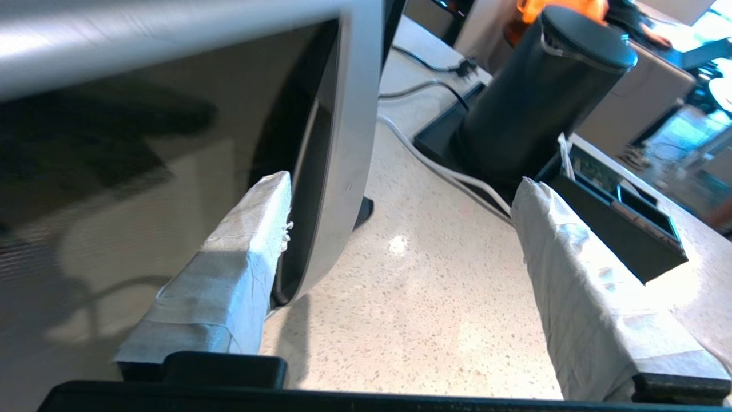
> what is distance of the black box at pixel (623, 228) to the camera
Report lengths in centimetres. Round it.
42 cm
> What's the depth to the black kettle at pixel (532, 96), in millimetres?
418 mm
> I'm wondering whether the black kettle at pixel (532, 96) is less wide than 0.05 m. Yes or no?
no
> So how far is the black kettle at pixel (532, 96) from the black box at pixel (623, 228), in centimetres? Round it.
18 cm
